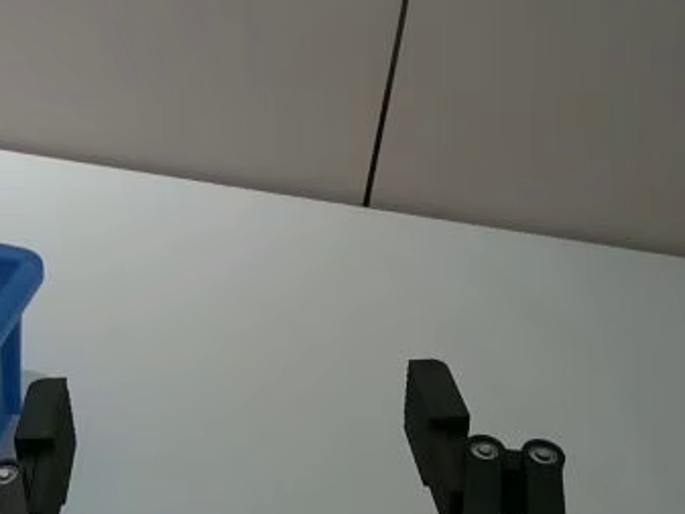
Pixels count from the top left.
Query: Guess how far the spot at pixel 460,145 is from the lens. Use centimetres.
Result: I'd estimate 57.1 cm.
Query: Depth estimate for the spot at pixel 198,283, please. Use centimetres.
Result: 46.7 cm from the camera.
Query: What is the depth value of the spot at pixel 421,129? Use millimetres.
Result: Its depth is about 566 mm.
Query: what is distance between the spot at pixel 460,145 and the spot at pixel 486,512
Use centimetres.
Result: I'd say 45.1 cm.
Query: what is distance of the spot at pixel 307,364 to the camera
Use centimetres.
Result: Looks like 42.4 cm.
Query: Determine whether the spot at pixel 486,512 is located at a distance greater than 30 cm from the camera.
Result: Nope
